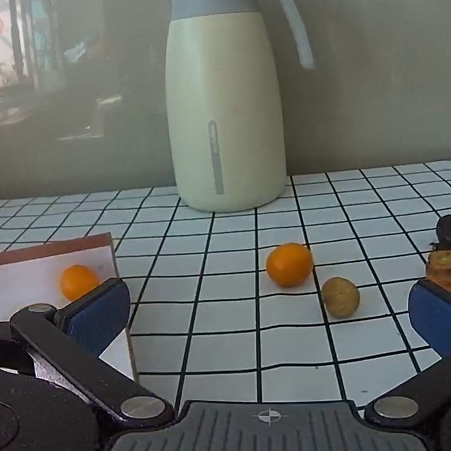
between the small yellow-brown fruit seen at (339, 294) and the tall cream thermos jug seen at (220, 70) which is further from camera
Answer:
The tall cream thermos jug.
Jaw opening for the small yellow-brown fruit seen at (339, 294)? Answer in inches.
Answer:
1.0 inches.
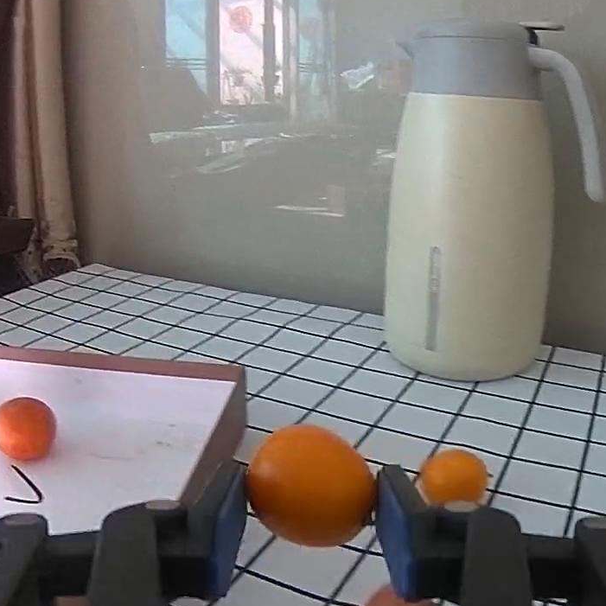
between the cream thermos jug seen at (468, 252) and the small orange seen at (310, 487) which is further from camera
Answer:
The cream thermos jug.
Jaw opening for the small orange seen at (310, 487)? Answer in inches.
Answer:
1.1 inches.
